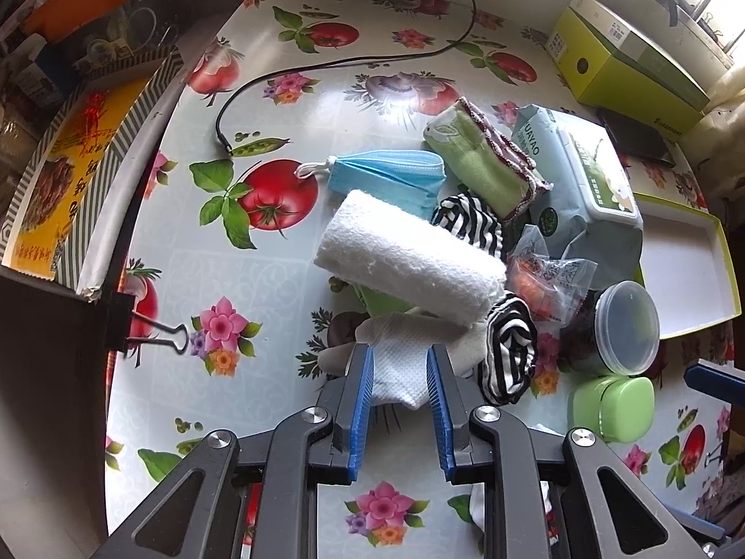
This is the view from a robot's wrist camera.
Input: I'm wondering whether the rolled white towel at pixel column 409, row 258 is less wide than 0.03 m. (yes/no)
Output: No
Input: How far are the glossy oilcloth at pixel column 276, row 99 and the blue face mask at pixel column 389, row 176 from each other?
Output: roughly 0.164 m
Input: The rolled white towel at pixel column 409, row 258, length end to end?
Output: 0.100 m or so.
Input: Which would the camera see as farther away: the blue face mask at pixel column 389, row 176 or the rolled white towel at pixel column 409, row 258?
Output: The blue face mask, I'd say.
